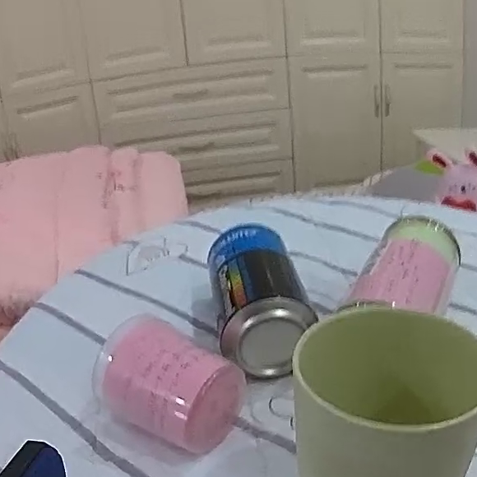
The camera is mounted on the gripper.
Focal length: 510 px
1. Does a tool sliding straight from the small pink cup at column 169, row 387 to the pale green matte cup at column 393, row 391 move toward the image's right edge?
yes
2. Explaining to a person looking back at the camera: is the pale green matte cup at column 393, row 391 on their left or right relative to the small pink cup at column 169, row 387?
left
